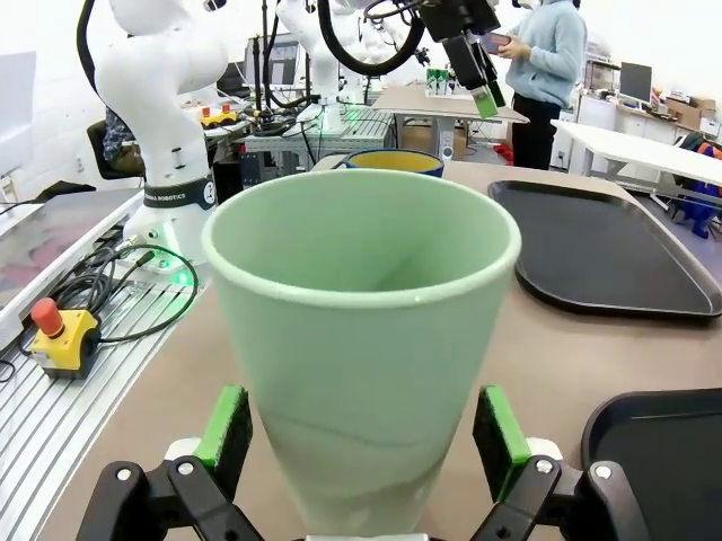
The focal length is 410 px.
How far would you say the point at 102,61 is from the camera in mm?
426

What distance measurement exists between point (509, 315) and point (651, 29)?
15.696ft

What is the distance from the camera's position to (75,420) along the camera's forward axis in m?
0.38

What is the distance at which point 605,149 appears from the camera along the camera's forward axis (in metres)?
1.01

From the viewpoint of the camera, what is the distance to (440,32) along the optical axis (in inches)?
16.99

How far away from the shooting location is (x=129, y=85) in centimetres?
45.1

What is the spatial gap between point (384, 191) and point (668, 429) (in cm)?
25.7

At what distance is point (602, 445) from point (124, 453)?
0.30 metres

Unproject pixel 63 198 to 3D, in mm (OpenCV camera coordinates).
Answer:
(-821, -223, 886)

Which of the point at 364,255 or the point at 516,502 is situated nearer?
the point at 516,502

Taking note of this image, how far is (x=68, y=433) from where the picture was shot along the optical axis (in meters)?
0.36

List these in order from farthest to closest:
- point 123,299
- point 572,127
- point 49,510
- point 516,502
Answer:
point 572,127 → point 123,299 → point 49,510 → point 516,502

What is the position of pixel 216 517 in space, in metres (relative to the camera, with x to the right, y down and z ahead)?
(-0.031, 0.050, 0.071)

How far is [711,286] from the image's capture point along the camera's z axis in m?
0.35

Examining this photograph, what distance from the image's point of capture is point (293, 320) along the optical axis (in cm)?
7.5

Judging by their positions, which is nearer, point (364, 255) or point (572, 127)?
point (364, 255)

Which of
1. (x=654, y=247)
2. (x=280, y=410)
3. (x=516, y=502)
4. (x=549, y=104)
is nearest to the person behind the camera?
(x=516, y=502)

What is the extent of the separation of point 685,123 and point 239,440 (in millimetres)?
4363

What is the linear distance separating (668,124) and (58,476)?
4.29 meters

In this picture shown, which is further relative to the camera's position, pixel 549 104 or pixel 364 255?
pixel 549 104

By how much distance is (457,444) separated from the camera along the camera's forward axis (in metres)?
0.23

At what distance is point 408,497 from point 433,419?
4.6cm

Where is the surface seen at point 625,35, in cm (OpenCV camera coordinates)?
(282.6, -263.2, 312.6)
